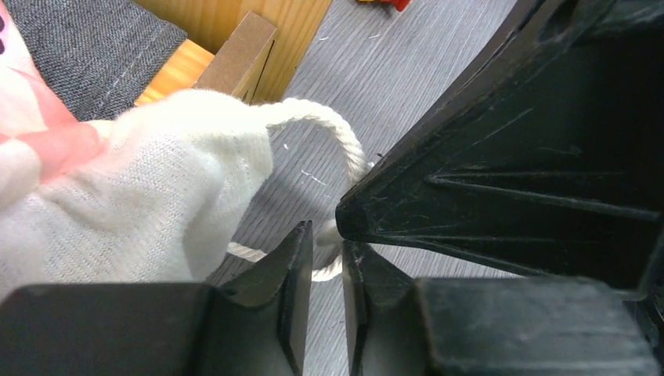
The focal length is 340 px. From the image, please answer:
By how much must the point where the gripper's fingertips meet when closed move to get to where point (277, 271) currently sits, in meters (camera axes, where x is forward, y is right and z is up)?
(-0.059, -0.012, -0.004)

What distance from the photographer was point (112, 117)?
3.73 inches

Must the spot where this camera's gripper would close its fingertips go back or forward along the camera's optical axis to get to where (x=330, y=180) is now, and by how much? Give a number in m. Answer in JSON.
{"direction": "forward", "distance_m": 0.060}

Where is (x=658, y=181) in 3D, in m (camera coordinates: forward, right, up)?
(0.068, 0.066, 0.002)

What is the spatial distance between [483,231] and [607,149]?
0.116 feet

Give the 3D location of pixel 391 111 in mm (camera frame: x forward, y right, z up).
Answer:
(250, 44, 58)

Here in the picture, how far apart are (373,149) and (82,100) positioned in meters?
0.17

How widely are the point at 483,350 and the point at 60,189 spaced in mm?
73

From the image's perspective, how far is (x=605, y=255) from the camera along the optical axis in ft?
0.28

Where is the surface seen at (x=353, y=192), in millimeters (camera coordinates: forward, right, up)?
(105, 7, -1)

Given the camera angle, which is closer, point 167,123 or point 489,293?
point 489,293

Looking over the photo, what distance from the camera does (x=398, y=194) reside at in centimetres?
9.7

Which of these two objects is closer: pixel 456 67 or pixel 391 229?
pixel 391 229

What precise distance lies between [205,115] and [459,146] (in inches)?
2.41

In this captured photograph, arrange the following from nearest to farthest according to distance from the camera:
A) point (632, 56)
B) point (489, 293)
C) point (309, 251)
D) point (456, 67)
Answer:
point (489, 293) → point (632, 56) → point (309, 251) → point (456, 67)

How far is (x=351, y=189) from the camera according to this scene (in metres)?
0.11

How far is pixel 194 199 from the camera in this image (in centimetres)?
7.3

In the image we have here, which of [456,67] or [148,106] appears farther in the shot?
[456,67]

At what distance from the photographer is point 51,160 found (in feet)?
0.20

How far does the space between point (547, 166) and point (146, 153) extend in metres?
0.09

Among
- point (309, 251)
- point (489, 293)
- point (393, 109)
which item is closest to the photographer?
point (489, 293)

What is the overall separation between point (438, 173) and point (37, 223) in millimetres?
88

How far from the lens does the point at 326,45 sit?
24.4 centimetres

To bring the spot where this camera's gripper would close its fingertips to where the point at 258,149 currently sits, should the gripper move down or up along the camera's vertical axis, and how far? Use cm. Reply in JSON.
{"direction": "up", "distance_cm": 2.8}

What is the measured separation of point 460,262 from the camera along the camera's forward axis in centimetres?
23.1

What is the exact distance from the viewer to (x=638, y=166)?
7.3cm

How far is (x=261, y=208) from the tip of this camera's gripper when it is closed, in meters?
0.05
